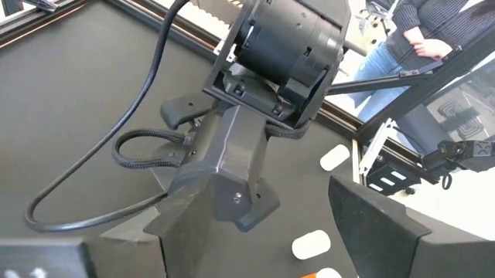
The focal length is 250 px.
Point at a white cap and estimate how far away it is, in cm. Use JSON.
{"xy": [312, 244], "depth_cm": 38.1}
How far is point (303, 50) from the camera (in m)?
0.16
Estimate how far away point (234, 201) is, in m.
0.16
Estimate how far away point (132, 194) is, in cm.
35.6
